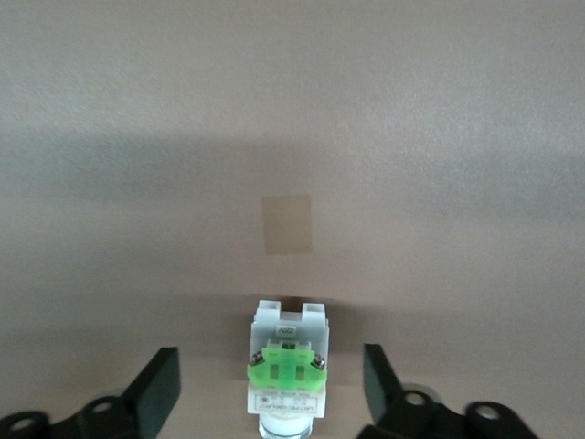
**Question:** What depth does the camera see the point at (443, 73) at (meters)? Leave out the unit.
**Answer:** 0.157

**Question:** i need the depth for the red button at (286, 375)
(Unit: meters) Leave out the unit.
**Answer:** 0.162

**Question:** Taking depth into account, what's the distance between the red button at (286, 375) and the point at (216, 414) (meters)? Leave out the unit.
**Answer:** 0.066

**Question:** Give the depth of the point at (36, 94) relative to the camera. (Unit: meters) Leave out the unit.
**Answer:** 0.163

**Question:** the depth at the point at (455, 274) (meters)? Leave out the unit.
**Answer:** 0.177

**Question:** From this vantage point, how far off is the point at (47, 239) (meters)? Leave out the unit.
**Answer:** 0.177

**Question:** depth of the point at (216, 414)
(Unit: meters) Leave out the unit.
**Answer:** 0.197

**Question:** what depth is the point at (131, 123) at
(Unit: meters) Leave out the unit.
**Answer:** 0.165

